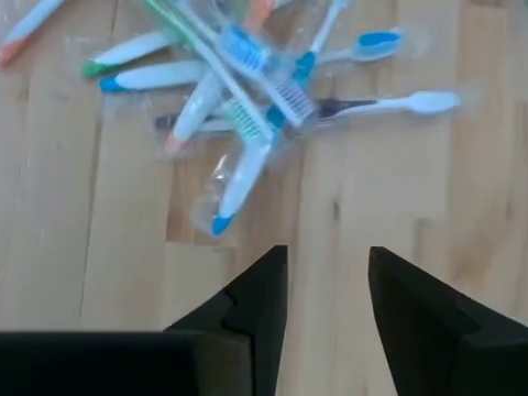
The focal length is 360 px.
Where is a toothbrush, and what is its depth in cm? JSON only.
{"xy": [176, 73], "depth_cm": 21.2}
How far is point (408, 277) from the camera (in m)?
0.08
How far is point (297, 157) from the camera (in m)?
0.23
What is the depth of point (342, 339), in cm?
22.3
